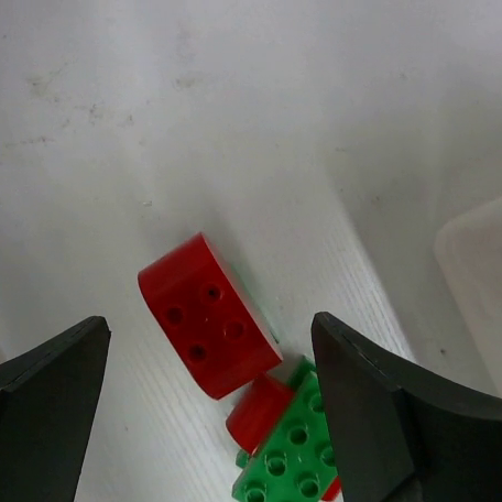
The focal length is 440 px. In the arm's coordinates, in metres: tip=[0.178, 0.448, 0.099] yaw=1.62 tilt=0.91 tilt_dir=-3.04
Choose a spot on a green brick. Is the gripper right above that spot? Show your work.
Green brick: pixel (294, 469)
Going straight down, the gripper lands at: (213, 320)
Offset right in the image: about 0.031 m
Offset up in the image: about -0.065 m
Image right, in the arm's axes = (cos(yaw), sin(yaw)) = (cos(1.62), sin(1.62)) = (-0.049, 0.999)
Image up, in the arm's axes = (-sin(yaw), cos(yaw)) = (-0.999, -0.049)
Move = offset right * image right + offset up * image up = 0.031 * (-0.049, 0.999) + (-0.065) * (-0.999, -0.049) = (0.063, 0.034) m
New position = tip + move = (0.178, 0.448) + (0.063, 0.034) = (0.241, 0.482) m
Distance to move = sqrt(0.063^2 + 0.034^2) = 0.072 m
Lined up (within 0.02 m)? 0.072 >= 0.02, so no
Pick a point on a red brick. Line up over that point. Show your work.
Red brick: pixel (206, 315)
Going straight down, the gripper lands at: (213, 320)
Offset right in the image: about -0.002 m
Offset up in the image: about 0.002 m
Image right, in the arm's axes = (cos(yaw), sin(yaw)) = (cos(1.62), sin(1.62)) = (-0.049, 0.999)
Image up, in the arm's axes = (-sin(yaw), cos(yaw)) = (-0.999, -0.049)
Move = offset right * image right + offset up * image up = -0.002 * (-0.049, 0.999) + 0.002 * (-0.999, -0.049) = (-0.002, -0.002) m
New position = tip + move = (0.178, 0.448) + (-0.002, -0.002) = (0.176, 0.446) m
Distance to move = sqrt((-0.002)^2 + (-0.002)^2) = 0.003 m
Lined up before the move (within 0.02 m)? 0.003 < 0.02, so yes
